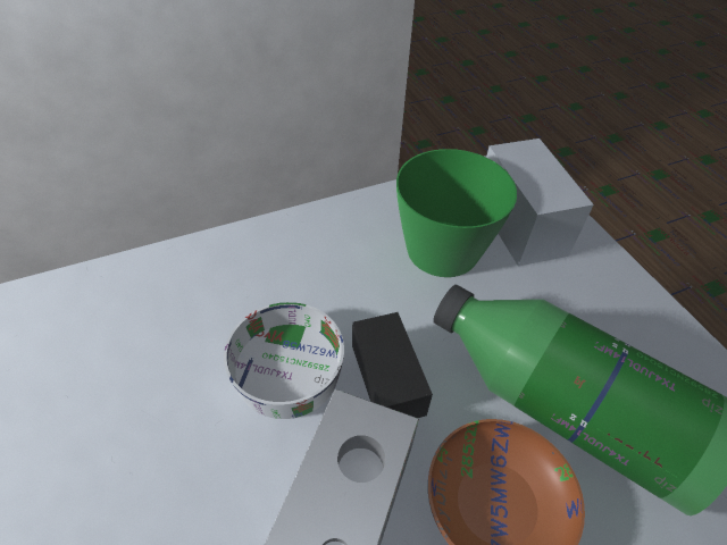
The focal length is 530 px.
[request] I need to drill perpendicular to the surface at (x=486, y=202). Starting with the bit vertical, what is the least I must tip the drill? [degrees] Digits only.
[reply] 78
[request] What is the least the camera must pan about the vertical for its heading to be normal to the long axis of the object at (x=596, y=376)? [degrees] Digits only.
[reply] 37
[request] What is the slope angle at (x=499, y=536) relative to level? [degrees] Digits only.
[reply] 0
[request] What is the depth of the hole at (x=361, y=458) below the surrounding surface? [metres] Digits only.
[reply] 0.018
